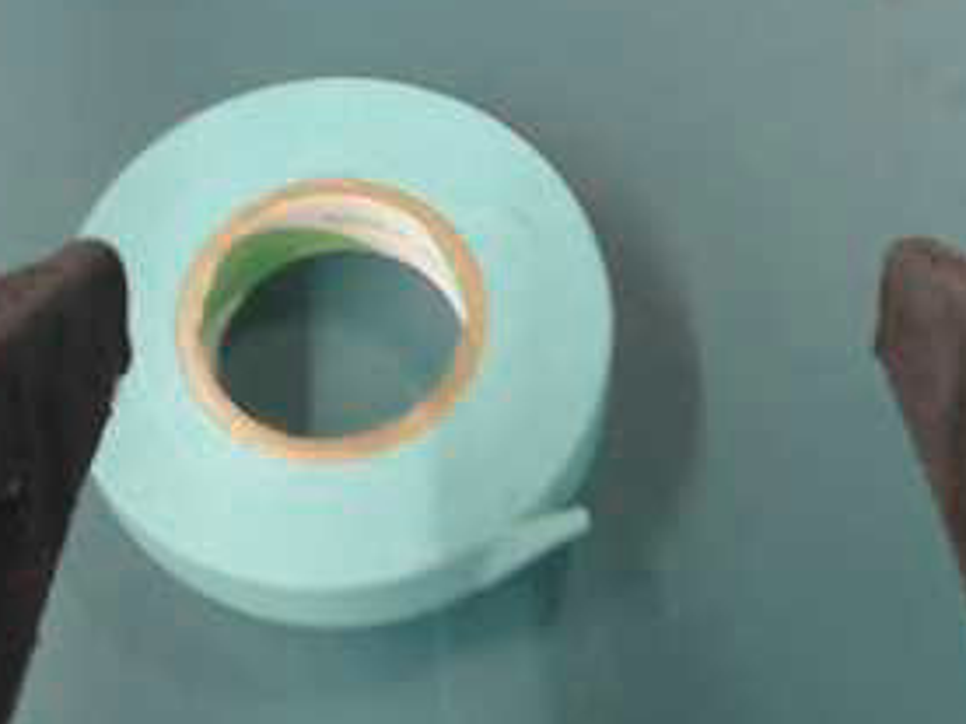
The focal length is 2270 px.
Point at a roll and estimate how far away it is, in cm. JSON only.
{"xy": [372, 526], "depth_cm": 20.5}
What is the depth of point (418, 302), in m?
0.23
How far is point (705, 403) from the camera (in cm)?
22.1
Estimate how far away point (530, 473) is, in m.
0.21
